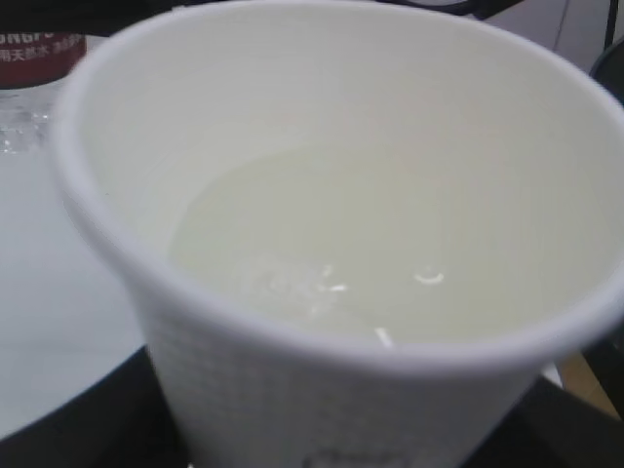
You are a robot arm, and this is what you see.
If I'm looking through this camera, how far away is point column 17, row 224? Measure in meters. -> 0.444 meters
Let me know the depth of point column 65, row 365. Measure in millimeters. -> 330 millimeters
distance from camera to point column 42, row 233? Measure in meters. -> 0.434 meters
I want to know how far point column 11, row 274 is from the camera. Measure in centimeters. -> 39.5 centimeters
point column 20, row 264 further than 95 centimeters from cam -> nope
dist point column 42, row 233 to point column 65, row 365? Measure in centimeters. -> 15.4 centimeters
